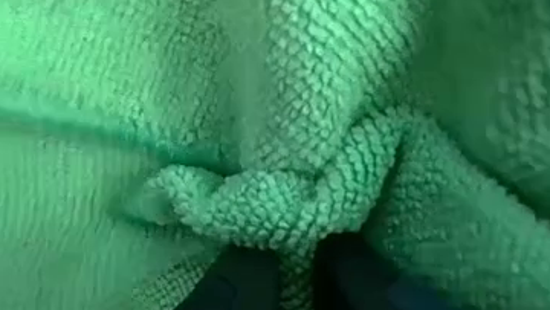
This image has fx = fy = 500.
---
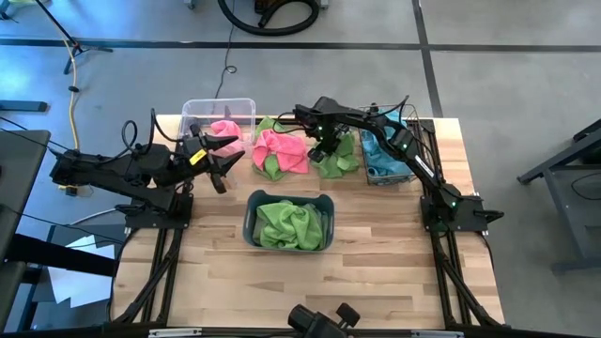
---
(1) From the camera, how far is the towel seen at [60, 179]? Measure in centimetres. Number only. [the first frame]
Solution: 10.3
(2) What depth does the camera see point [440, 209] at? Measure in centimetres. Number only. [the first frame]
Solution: 9.3
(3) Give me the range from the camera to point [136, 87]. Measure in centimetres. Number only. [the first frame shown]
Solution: 9.7
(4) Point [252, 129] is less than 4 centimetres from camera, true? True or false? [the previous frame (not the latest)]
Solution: False.
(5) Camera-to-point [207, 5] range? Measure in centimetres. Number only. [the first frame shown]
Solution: 9.2
